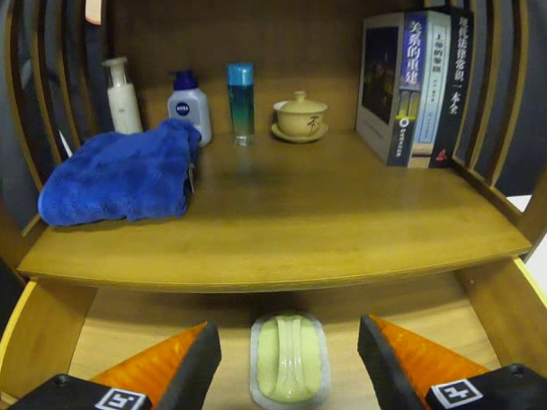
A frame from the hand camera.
Question: Can you tell me whether the saucer near (300,139) or the countertop near (297,225) is closer to the camera?
Answer: the countertop

Question: How far does the white pump bottle near (122,96) sit from the open drawer near (126,324)? No need to be exact.
Answer: about 37 cm

Question: which is deeper the surface at (348,366) or the open drawer near (126,324)
Answer: the open drawer near (126,324)

Question: How far is the blue cap near (184,81) to the saucer near (300,139)? No need to be exact.
Answer: about 20 cm

